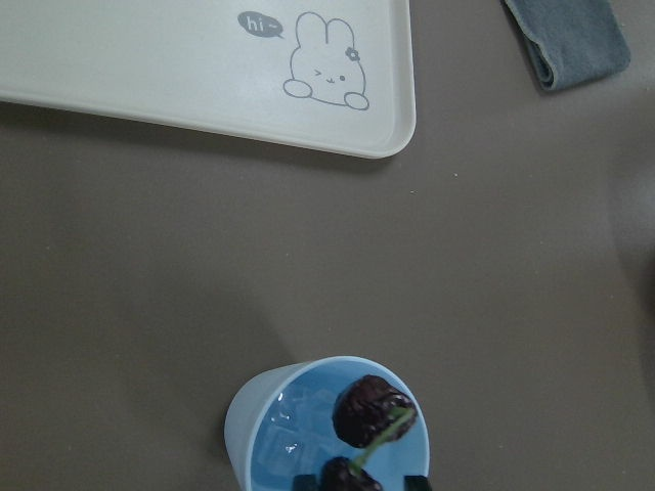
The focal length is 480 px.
**Question:** How far from the camera would you say the spot at [208, 297] is?
[1] 25.2 cm
[2] 12.3 cm
**Answer:** [1]

**Question:** Give me the depth of the spot at [552, 470].
[1] 71.8 cm
[2] 156.9 cm
[3] 32.9 cm
**Answer:** [3]

**Question:** The spot at [125, 130] is it farther from camera than the spot at [443, 359]?
[1] No
[2] Yes
**Answer:** [1]

**Question:** The spot at [400, 429] is how far from the camera?
[1] 16.8 cm
[2] 50.1 cm
[3] 24.2 cm
[4] 34.8 cm
**Answer:** [1]

**Question:** Depth to the spot at [399, 476], please.
[1] 42.8 cm
[2] 20.6 cm
[3] 89.0 cm
**Answer:** [2]

**Question:** How much is the distance from the spot at [208, 297] to the spot at [368, 416]?
[1] 11.9 cm
[2] 21.3 cm
**Answer:** [1]

